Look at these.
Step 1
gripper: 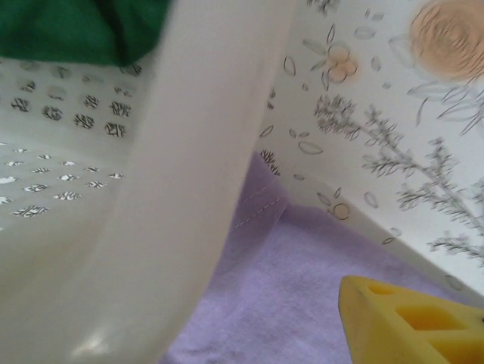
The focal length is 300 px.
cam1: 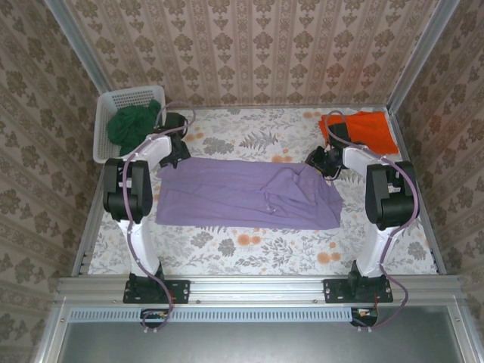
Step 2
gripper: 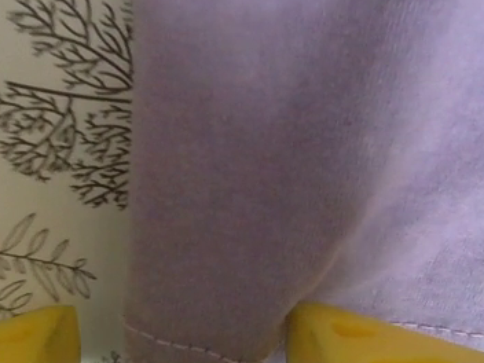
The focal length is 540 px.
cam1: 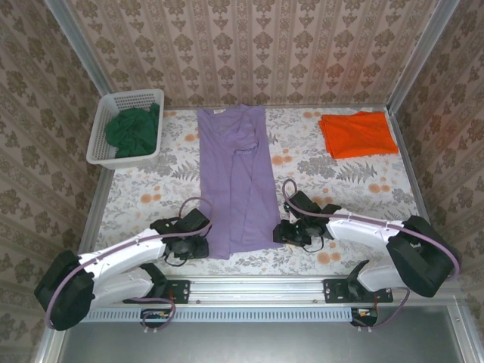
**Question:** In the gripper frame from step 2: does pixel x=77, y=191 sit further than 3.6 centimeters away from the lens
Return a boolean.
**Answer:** true

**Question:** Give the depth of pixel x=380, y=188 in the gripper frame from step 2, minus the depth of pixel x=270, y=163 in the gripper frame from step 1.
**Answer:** -3.7 centimeters

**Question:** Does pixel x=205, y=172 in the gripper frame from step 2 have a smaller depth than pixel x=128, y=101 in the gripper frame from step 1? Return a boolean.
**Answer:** true

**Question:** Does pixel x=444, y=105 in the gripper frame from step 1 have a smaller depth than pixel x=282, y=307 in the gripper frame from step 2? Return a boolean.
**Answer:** false

